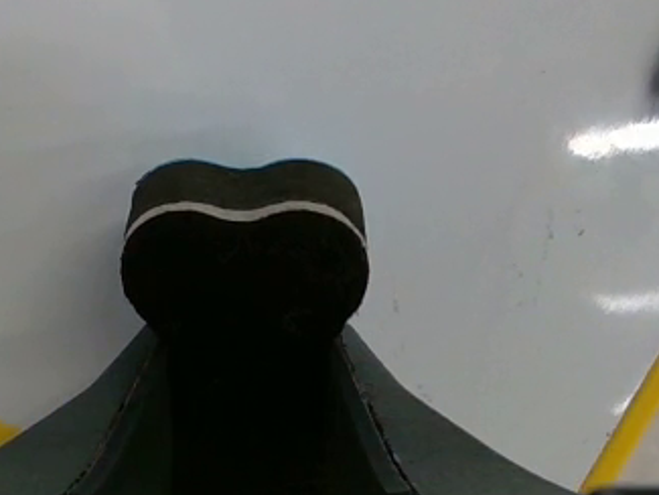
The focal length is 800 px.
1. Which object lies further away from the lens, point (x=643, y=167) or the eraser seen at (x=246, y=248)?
Farther: point (x=643, y=167)
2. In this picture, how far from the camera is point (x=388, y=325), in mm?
Estimated at 166 mm.
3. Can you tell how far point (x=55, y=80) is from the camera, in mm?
Estimated at 151 mm.
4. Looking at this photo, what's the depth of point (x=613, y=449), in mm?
175 mm or so.
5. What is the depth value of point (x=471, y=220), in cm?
About 16.2 cm.
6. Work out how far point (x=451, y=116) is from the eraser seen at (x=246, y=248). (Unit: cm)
I get 5.6 cm.
